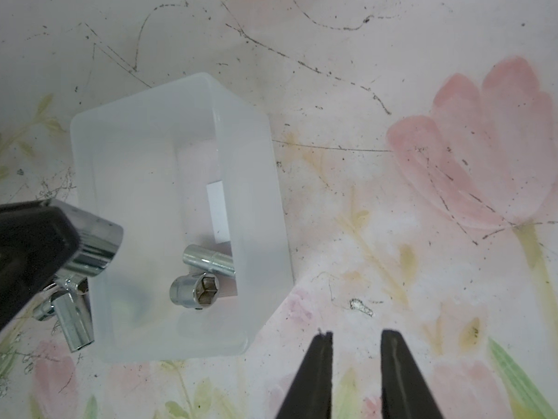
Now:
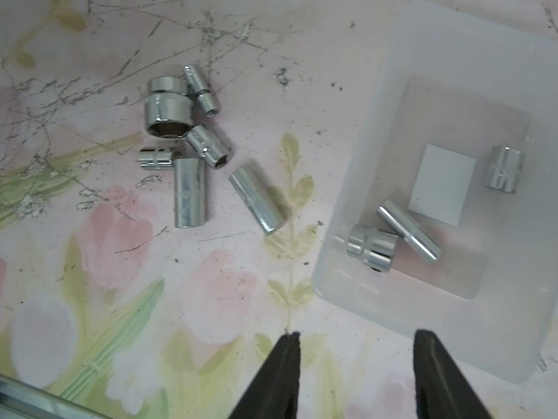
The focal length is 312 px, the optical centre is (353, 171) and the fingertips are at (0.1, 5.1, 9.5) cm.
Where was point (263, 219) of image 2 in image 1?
[119, 313]
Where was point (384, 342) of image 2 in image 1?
[250, 359]
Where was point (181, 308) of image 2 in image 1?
[112, 411]
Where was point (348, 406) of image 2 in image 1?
out of view
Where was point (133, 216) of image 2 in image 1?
[58, 358]
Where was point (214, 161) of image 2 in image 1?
[76, 288]
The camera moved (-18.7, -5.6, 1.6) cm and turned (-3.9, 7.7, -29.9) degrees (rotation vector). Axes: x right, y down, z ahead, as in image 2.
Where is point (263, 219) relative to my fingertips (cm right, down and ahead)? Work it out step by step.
Match in image 1: (119, 313)
Lens distortion: small
Corrected for the turn = (119, 313) rotated by (3.9, -7.7, 29.9) degrees = (10, 145)
Parallax in x = 10 − 263 = -253 px
Pixels from centre = 10 − 353 = -343 px
Depth = (focal length × move right − pixels from centre × move ahead) / parallax = (312 × (-18.7) − (-343) × 1.6) / (-253) = (-5834.4 − (-548.8)) / (-253) = -5285.6 / (-253) = 20.9 cm
Right of the camera ≈ -6.0 cm
Down from the camera ≈ 3.0 cm
Offset = (right, down, depth) − fingertips = (-6.0, 3.0, 20.9) − (0.1, 5.1, 9.5) = (-6.1, -2.1, 11.4) cm
Would the fingertips close on that exact spot? no
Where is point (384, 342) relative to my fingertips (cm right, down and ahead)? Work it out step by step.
Match in image 1: (250, 359)
Lens distortion: small
Corrected for the turn = (250, 359) rotated by (3.9, -7.7, 29.9) degrees = (127, 255)
Parallax in x = 127 − 384 = -257 px
Pixels from centre = 127 − 353 = -226 px
Depth = (focal length × move right − pixels from centre × move ahead) / parallax = (312 × (-18.7) − (-226) × 1.6) / (-257) = (-5834.4 − (-361.6)) / (-257) = -5472.8 / (-257) = 21.3 cm
Right of the camera ≈ 2.2 cm
Down from the camera ≈ 10.9 cm
Offset = (right, down, depth) − fingertips = (2.2, 10.9, 21.3) − (0.1, 5.1, 9.5) = (2.1, 5.8, 11.8) cm
Would the fingertips close on that exact spot? no
